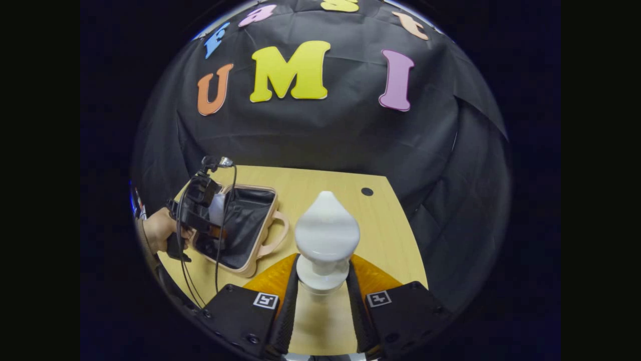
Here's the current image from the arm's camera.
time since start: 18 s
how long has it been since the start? 18 seconds
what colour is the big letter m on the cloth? the letter m is yellow.
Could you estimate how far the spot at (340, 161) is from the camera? 763 millimetres.
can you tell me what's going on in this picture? a gripper is around a glossy white object over a wooden table, while a hand on the left holds another device by an open pink case, with colourful letters on black cloth behind.
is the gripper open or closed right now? partly open, around a white object
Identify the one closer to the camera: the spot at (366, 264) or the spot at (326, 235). The spot at (326, 235).
